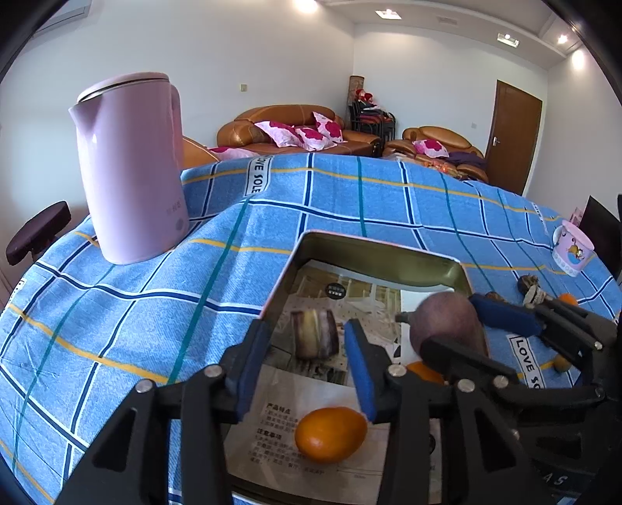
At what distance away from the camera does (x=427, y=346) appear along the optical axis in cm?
10.2

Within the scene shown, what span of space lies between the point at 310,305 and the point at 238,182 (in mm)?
233

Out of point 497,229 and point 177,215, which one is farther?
point 497,229

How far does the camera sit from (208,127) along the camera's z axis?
194.2cm

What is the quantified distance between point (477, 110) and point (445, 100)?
564 millimetres

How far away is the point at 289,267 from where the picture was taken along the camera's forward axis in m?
0.171

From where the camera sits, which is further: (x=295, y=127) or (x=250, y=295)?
(x=295, y=127)

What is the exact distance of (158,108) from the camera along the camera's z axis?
0.177 metres

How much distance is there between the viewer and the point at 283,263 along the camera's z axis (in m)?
0.239

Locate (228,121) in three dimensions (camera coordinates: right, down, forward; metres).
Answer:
(-0.796, -1.518, 2.071)

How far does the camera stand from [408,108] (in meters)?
3.103

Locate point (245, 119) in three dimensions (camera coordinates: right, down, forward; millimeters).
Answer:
(-595, -1504, 2054)

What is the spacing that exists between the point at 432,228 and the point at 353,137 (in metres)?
3.161

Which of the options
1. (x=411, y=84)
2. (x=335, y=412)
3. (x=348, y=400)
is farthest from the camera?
(x=411, y=84)

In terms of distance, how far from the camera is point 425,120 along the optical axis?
3.046 meters

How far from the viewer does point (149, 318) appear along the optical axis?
6.51 inches

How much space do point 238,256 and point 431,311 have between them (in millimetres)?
191
